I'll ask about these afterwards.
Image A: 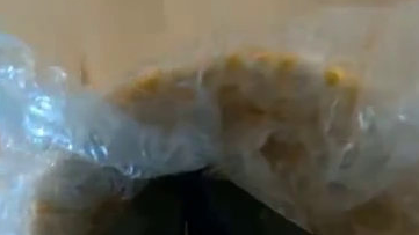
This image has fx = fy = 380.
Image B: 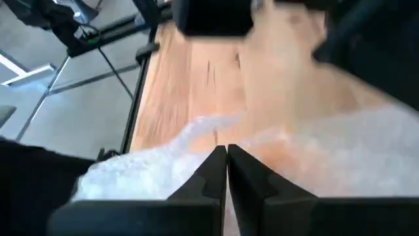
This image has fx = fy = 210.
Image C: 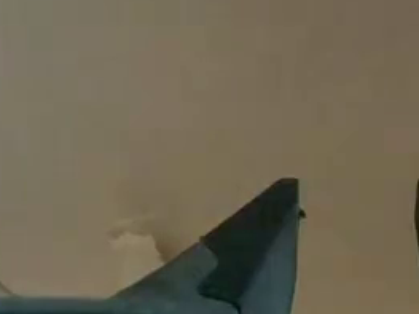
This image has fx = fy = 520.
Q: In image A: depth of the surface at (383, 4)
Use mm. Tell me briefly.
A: Around 156 mm.
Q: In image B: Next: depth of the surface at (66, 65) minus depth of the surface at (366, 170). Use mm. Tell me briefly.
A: It's 2272 mm deeper.
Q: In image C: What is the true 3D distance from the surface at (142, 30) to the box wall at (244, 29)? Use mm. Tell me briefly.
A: Looks like 46 mm.
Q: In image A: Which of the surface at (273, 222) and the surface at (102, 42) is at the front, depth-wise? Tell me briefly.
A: Should be the surface at (273, 222).
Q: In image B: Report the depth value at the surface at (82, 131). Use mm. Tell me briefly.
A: 1666 mm.
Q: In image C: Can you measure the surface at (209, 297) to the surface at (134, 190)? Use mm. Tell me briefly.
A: Somewhere around 174 mm.
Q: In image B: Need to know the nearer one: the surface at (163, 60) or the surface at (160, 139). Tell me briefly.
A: It looks like the surface at (160, 139) is nearer.
